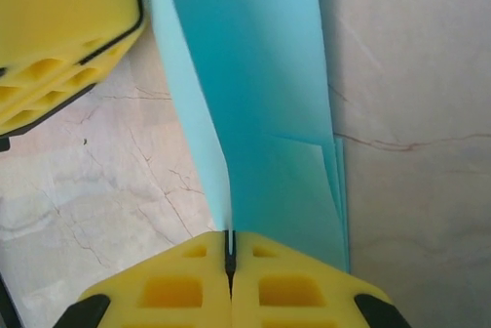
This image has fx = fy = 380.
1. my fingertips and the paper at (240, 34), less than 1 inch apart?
no
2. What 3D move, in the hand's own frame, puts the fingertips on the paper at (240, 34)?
right 0.002 m; up 0.047 m; forward 0.025 m
